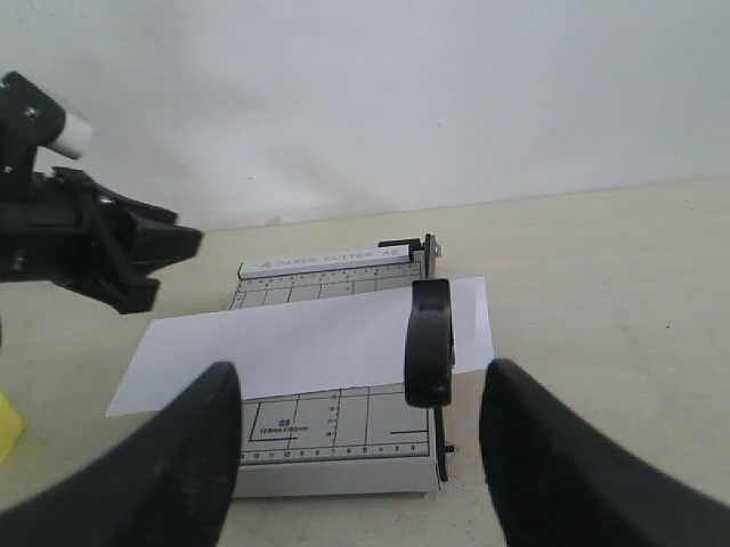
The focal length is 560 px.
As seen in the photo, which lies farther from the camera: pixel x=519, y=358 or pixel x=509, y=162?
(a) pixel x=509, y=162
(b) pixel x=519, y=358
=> (a) pixel x=509, y=162
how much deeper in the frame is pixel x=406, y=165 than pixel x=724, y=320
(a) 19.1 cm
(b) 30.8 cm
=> (a) 19.1 cm
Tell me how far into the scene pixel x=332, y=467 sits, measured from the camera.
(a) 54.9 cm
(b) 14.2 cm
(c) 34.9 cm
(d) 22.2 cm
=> (c) 34.9 cm
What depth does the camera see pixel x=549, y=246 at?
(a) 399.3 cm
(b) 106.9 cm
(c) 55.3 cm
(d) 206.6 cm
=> (c) 55.3 cm
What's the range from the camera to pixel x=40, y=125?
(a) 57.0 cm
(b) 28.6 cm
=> (b) 28.6 cm
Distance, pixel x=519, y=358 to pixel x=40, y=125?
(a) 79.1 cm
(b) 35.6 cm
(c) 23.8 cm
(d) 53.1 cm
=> (b) 35.6 cm
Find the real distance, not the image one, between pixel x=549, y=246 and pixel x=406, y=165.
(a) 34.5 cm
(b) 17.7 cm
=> (b) 17.7 cm
